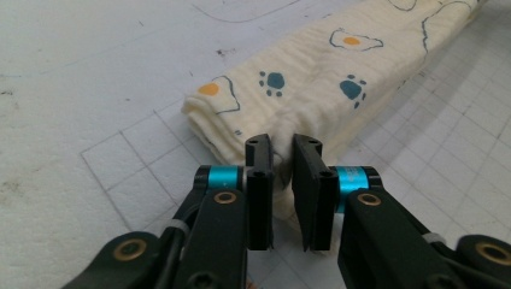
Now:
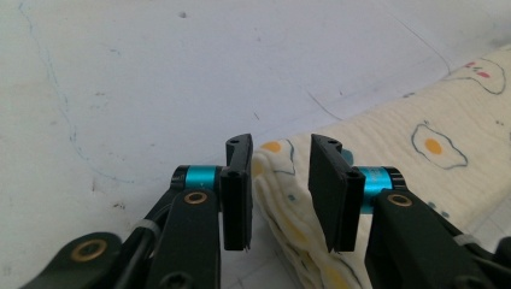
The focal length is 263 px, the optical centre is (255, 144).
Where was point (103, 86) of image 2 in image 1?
out of view
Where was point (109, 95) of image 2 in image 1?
out of view
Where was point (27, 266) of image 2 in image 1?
out of view
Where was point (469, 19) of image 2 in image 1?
out of view
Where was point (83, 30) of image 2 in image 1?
out of view
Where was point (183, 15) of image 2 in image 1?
out of view
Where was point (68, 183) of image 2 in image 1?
out of view
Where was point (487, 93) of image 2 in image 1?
out of view
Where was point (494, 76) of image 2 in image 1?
out of view
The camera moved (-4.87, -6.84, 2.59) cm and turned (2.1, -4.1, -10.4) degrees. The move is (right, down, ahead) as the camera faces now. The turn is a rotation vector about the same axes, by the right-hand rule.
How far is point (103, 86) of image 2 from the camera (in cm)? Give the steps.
In image 1: out of view, so can't triangulate
Depth by eye ≈ 14.6 cm
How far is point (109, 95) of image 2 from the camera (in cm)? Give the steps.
In image 1: out of view, so can't triangulate
Depth by eye ≈ 14.3 cm
